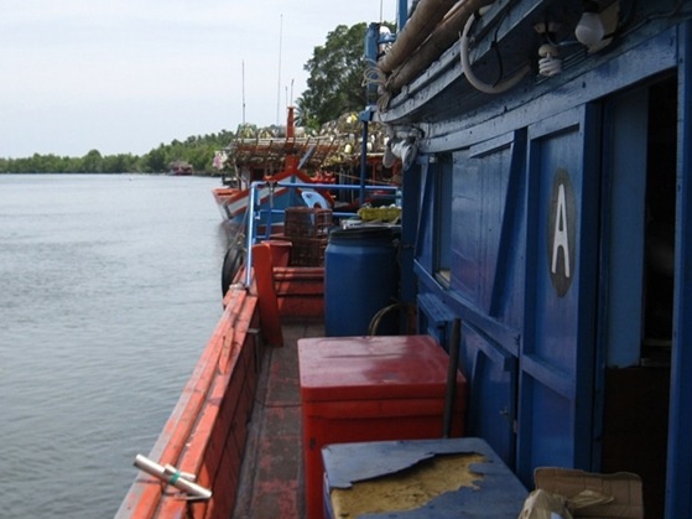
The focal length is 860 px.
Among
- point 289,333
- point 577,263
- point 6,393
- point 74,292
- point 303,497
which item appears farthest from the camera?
point 74,292

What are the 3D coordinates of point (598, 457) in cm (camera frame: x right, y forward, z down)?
(97, 344, 76)

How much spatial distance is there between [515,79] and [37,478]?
26.7 ft

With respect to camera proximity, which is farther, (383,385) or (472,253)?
(472,253)

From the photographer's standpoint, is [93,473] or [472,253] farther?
[93,473]

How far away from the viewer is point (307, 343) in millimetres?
5162

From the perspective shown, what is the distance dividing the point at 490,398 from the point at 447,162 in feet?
8.57

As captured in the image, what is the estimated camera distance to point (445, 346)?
569 centimetres

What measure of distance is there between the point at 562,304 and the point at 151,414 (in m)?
9.22

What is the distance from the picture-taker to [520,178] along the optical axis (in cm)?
426

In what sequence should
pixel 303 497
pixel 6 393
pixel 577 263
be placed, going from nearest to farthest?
pixel 577 263 → pixel 303 497 → pixel 6 393

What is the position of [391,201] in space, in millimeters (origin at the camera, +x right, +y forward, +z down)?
(1161, 22020, -1492)

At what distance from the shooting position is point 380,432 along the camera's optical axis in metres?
4.41

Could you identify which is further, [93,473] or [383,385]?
[93,473]

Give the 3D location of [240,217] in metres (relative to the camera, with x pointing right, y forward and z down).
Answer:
(-4.88, 39.60, -1.95)

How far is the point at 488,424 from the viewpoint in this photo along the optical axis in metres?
4.58

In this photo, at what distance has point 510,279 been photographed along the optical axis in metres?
4.37

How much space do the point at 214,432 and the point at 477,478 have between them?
1734 mm

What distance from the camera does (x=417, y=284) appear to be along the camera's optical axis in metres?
7.72

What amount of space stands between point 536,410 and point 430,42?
2012mm

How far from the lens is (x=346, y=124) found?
34.5m

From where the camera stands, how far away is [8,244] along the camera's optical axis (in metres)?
36.4

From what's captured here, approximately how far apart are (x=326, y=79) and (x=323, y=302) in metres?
50.3
